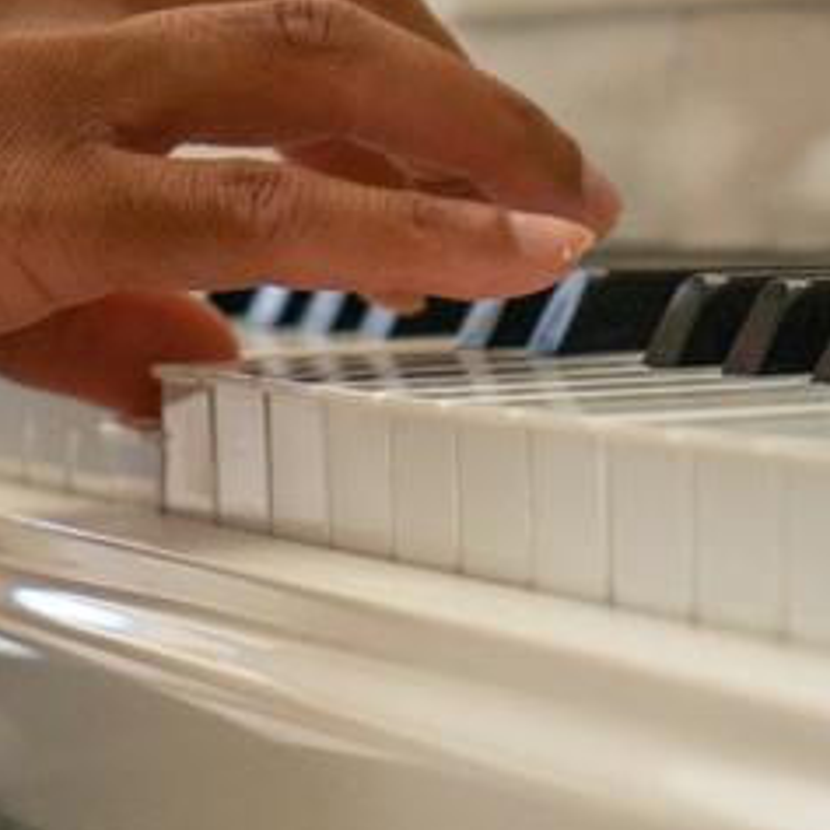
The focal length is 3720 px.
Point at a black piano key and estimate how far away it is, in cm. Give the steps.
Position in the image: (604, 309)
Opposite edges: (530, 344), (684, 274)
Size in pixels = √((684 − 530)² + (344 − 274)²) = 169 px
Real size ≈ 2.3 cm
Depth = focal length × real size / size in pixels = 3720 × 2.3 / 169 = 50.6 cm
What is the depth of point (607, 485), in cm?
41.0
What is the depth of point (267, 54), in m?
0.474
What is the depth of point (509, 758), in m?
0.391
